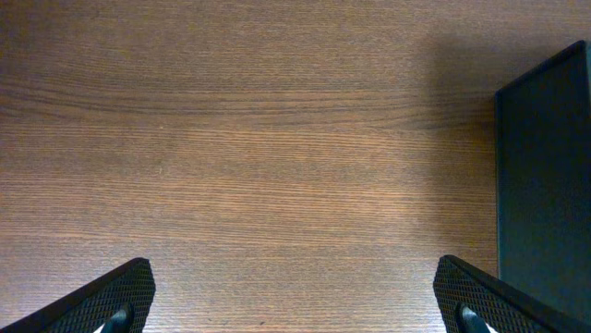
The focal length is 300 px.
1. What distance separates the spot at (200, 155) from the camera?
Around 25.5 cm.
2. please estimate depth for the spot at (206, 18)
Around 27.6 cm.
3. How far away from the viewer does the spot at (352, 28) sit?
Around 27.6 cm.
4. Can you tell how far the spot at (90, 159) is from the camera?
Around 25.3 cm.
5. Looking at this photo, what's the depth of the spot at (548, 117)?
Around 20.6 cm.
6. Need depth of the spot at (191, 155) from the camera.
Around 25.5 cm.
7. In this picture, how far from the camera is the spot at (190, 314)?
Around 23.5 cm.
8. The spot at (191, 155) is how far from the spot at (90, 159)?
Around 8.6 cm.
